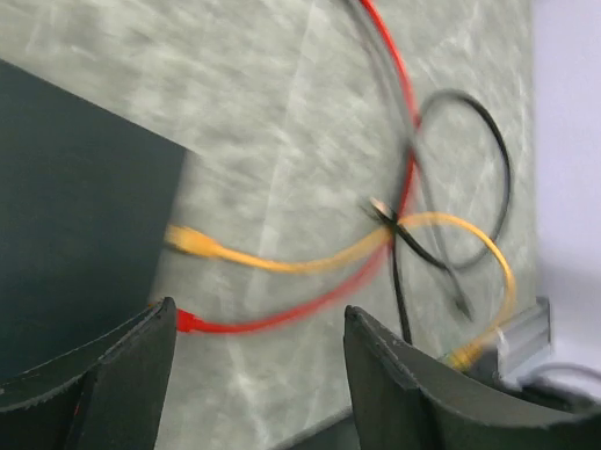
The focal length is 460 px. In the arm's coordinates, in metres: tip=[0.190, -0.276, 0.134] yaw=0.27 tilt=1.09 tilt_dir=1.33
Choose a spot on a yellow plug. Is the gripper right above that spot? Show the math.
Yellow plug: at (183, 239)
Where the gripper would land: (130, 295)
Error right in the image ~ 0.033 m
Error up in the image ~ 0.028 m
Image right, in the arm's axes = (cos(yaw), sin(yaw)) = (cos(0.27), sin(0.27)) = (0.964, 0.267)
Image up, in the arm's axes = (-sin(yaw), cos(yaw)) = (-0.267, 0.964)
Move = error right * image right + error up * image up = 0.033 * (0.964, 0.267) + 0.028 * (-0.267, 0.964) = (0.024, 0.036) m
Goal = tip + move = (0.190, -0.276) + (0.024, 0.036) = (0.214, -0.240) m
Length of the move = sqrt(0.024**2 + 0.036**2) = 0.043 m
Lined up (within 0.02 m)? 0.043 >= 0.02, so no
